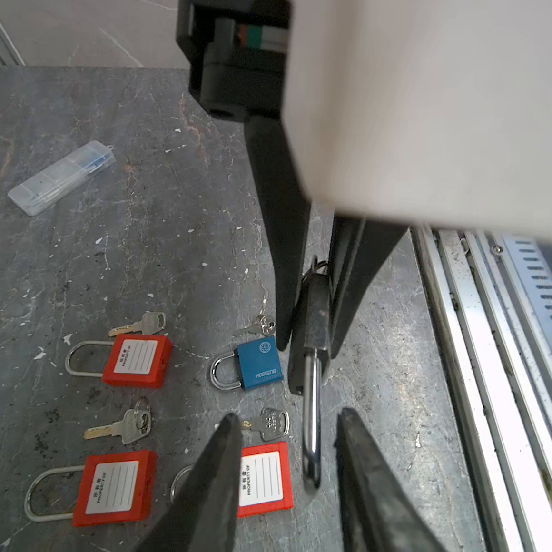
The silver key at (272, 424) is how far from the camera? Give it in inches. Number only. 10.3
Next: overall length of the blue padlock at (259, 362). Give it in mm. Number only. 63
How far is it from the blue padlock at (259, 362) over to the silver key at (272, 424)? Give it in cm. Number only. 4.6
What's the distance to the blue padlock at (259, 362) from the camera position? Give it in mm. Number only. 278
